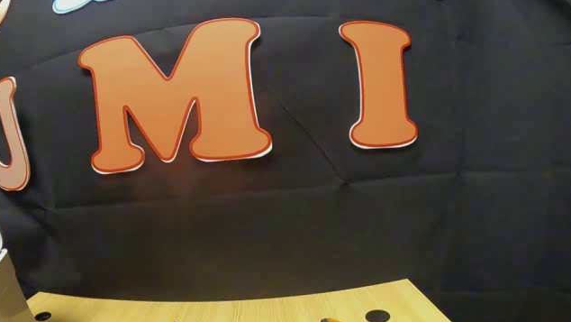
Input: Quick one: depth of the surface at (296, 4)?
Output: 51.8 cm
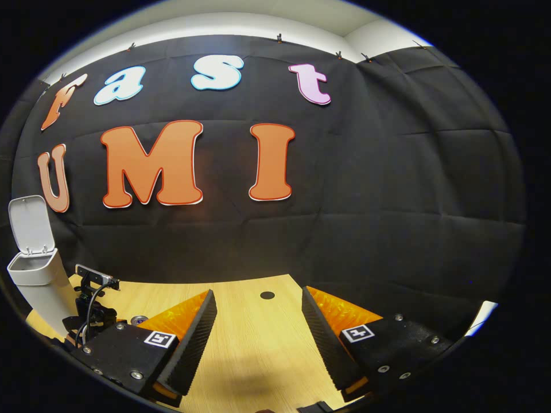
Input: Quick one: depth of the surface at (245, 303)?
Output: 53.5 cm
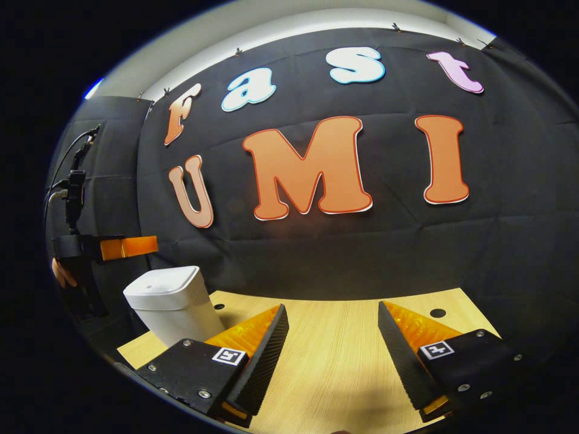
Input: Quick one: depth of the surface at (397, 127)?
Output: 42.5 cm
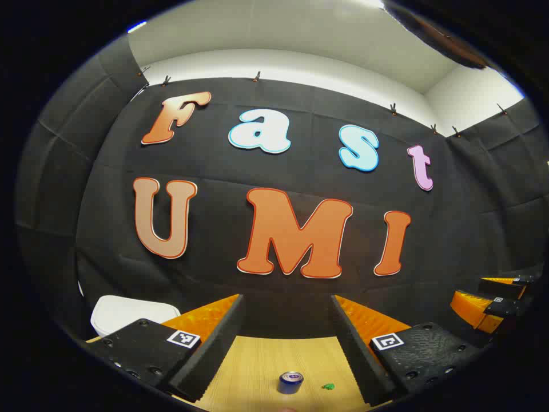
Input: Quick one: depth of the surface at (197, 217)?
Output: 61.7 cm
